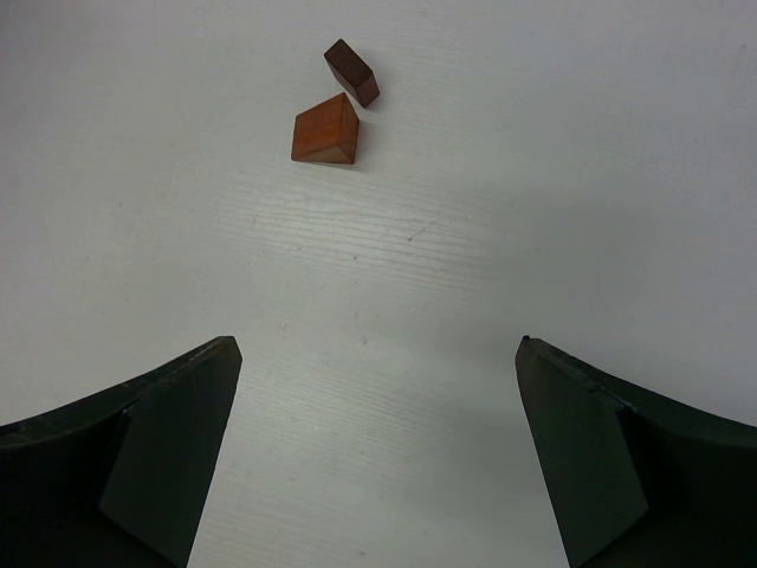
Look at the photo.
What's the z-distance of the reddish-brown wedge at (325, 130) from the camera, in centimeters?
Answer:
That's 26.4 cm.
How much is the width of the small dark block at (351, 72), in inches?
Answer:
Around 0.8 in across.
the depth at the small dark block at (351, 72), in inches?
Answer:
It's 10.3 in away.
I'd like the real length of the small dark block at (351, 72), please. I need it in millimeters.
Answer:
That's around 38 mm.
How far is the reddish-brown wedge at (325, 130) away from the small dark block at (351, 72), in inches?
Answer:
approx 1.4 in
